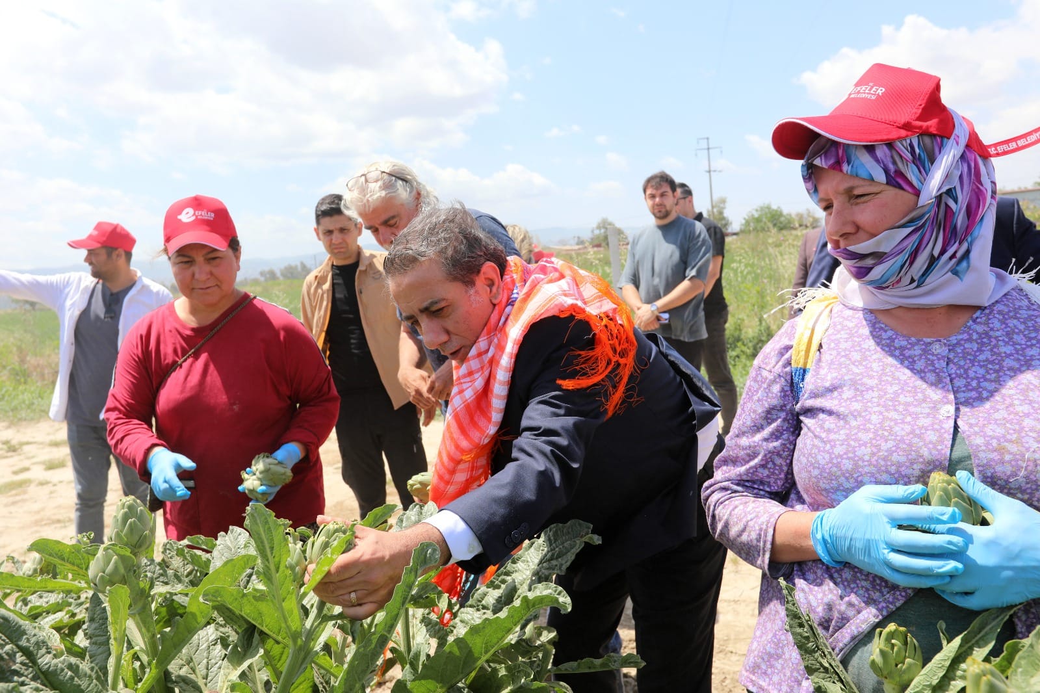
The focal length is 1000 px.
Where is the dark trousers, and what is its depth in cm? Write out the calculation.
Location: (655, 618)
Edge pixels: (559, 677), (724, 564)
Apparent span = √((724 - 559)² + (677 - 564)²) = 200 px
True span ≈ 36.4 cm
Distance from the camera = focal length × true span / apparent span = 1000 × 36.4 / 200 = 182.0 cm
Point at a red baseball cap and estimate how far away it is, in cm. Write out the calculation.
Location: (877, 114)
Edge pixels: (773, 131), (966, 119)
Apparent span = √((966 - 773)² + (131 - 119)²) = 193 px
True span ≈ 26.3 cm
Distance from the camera = focal length × true span / apparent span = 1000 × 26.3 / 193 = 136.3 cm
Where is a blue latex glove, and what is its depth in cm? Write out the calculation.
Location: (883, 538)
Edge pixels: (812, 521), (964, 549)
Apparent span = √((964 - 812)² + (549 - 521)²) = 155 px
True span ≈ 19.3 cm
Distance from the camera = focal length × true span / apparent span = 1000 × 19.3 / 155 = 124.5 cm
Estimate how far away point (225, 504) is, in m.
2.168
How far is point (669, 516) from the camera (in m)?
1.728
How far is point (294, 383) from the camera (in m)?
2.263
